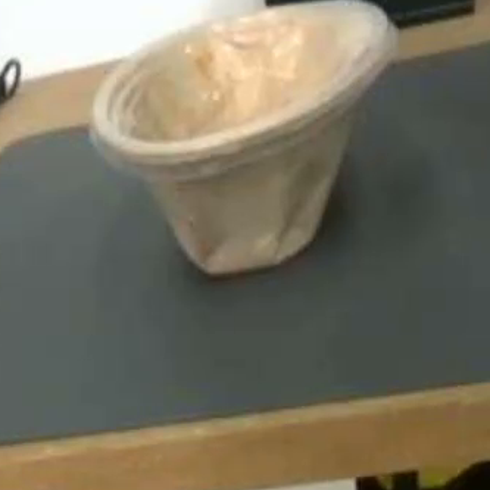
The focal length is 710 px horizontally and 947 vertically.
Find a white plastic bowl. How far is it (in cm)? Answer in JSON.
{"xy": [256, 165], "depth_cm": 29.8}
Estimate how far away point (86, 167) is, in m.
0.533
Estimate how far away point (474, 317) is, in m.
0.281
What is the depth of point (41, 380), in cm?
31.4
